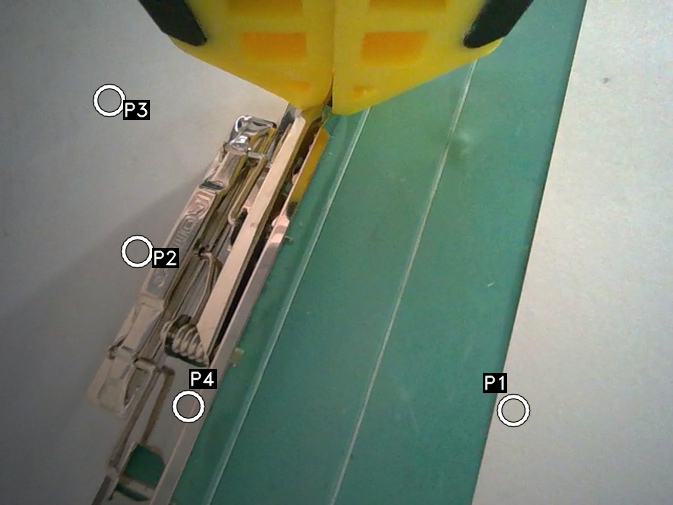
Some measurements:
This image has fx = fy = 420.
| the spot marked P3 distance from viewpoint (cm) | 11.6 |
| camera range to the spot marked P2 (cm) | 9.1 |
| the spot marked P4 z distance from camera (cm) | 7.3 |
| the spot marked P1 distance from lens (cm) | 6.1 |
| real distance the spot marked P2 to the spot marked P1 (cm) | 8.0 |
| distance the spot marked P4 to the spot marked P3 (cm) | 9.0 |
